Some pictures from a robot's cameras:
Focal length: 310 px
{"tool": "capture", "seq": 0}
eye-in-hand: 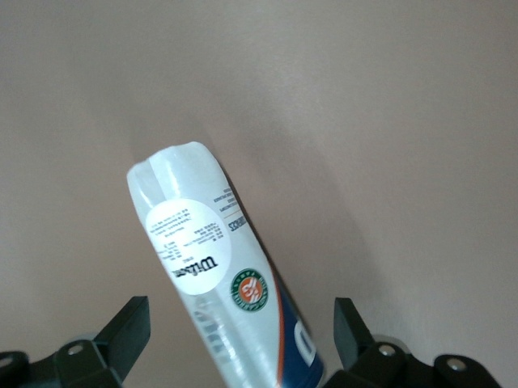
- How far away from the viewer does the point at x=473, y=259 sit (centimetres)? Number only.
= 26.0
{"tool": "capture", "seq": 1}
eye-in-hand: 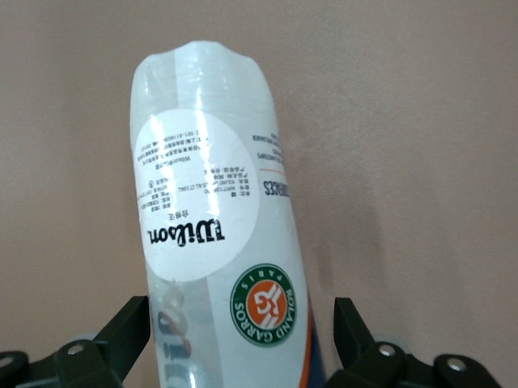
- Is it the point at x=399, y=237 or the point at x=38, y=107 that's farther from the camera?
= point at x=38, y=107
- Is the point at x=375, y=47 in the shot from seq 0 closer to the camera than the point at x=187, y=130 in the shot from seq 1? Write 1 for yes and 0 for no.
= 0
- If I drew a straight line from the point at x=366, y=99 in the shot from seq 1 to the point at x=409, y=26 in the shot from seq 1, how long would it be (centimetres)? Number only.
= 5.0
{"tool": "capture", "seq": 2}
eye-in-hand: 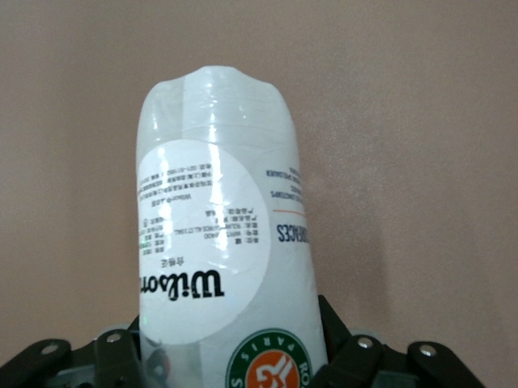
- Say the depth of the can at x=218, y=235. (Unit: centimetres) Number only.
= 10.5
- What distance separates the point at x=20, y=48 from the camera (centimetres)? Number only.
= 25.2
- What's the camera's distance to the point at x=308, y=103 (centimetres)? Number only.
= 18.4
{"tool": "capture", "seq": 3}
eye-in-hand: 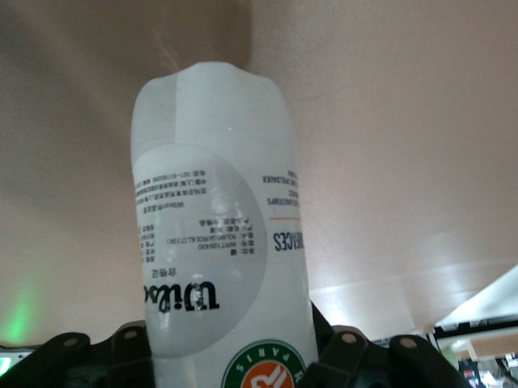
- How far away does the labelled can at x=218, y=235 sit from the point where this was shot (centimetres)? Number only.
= 10.5
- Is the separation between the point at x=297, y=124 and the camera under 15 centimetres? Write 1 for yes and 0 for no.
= 0
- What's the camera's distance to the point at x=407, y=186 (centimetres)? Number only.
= 29.4
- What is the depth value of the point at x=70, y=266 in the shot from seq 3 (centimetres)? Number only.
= 35.0
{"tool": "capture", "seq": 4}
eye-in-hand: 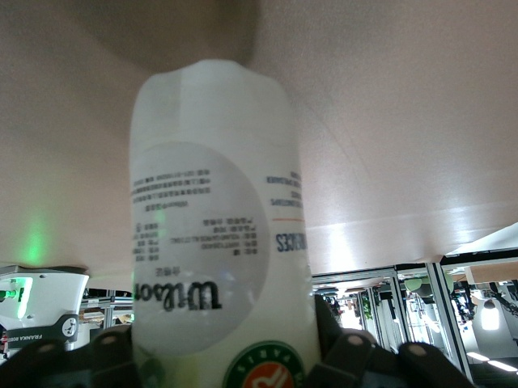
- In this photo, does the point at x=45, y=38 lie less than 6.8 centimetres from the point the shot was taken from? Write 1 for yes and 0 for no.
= 0
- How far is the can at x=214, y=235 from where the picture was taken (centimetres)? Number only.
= 10.3
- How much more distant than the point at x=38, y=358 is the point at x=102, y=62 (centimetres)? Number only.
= 5.5
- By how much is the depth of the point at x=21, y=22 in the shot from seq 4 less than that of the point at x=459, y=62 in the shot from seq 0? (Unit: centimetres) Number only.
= 11.7
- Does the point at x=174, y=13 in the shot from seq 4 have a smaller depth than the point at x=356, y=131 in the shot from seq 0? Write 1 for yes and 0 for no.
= 1
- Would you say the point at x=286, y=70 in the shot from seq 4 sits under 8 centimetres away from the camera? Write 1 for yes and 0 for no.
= 0
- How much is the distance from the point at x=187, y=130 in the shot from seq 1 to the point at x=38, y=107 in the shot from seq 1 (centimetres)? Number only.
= 18.3
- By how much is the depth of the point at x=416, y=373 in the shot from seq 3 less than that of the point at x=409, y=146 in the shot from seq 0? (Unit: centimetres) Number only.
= 16.5
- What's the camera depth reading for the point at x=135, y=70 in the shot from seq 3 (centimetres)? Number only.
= 16.7
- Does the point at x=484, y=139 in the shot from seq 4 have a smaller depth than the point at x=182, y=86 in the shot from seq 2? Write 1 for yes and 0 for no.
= 0
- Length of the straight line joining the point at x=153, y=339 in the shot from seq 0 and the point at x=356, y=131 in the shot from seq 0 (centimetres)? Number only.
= 27.2
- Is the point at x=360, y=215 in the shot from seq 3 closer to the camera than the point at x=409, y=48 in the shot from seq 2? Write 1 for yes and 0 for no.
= 0
